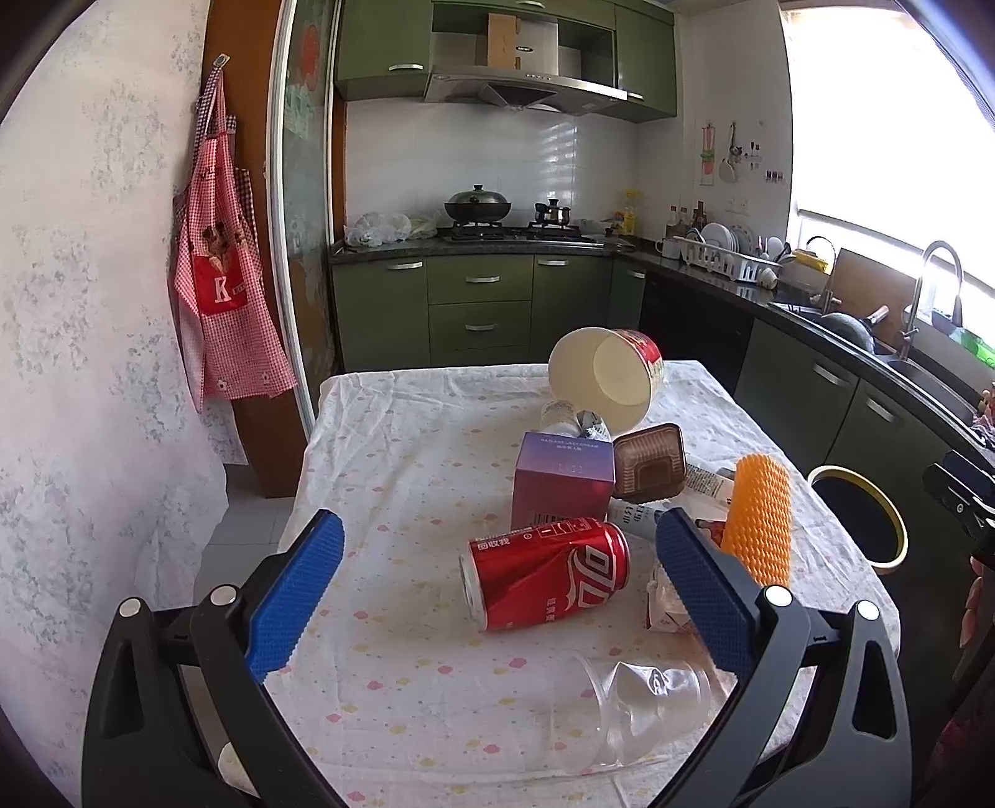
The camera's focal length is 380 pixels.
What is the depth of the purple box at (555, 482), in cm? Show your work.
True size ≈ 7.7 cm
Endpoints: (513, 480), (613, 486)
Size in pixels = √((613 − 513)² + (486 − 480)²) = 100 px
Depth = focal length × true size / size in pixels = 380 × 7.7 / 100 = 29.3 cm
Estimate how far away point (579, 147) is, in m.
1.829
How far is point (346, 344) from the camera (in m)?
1.601
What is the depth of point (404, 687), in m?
0.203
